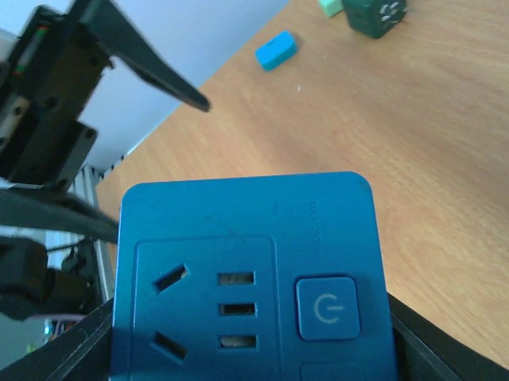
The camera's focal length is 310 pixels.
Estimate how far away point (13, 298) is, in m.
0.363
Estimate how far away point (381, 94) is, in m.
0.374
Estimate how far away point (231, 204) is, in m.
0.071
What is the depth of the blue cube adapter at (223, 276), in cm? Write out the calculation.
Real size ≈ 5.8 cm
Edges: (117, 276), (383, 276)
Size in the image = 383 - 117 = 266 px
Distance from the camera = focal length · real size / size in the image = 310 · 5.8 / 266 = 6.8 cm
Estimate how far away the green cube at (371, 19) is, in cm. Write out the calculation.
Real size ≈ 6.9 cm
Edges: (347, 19), (402, 19)
Size in the image = 402 - 347 = 55 px
Distance from the camera = focal length · real size / size in the image = 310 · 6.9 / 55 = 38.9 cm
